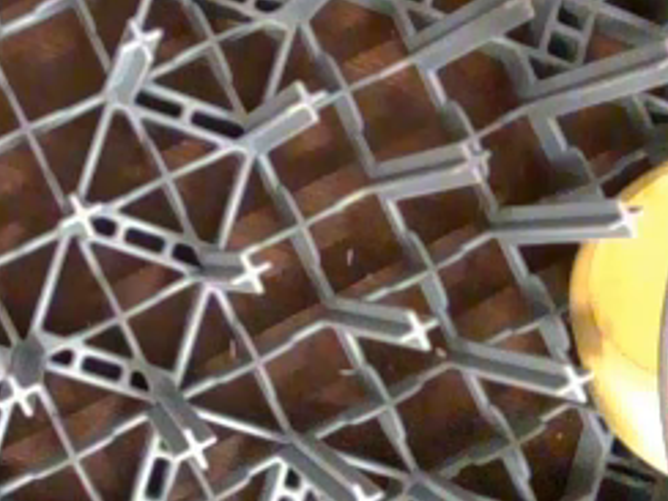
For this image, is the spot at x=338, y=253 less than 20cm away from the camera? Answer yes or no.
No.
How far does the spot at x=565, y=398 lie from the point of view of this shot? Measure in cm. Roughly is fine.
37cm, roughly.
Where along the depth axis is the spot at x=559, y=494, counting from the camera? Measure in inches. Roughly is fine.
Approximately 15in.
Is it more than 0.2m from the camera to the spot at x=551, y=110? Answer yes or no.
Yes.
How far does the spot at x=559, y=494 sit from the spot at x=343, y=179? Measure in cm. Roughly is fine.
16cm or so.
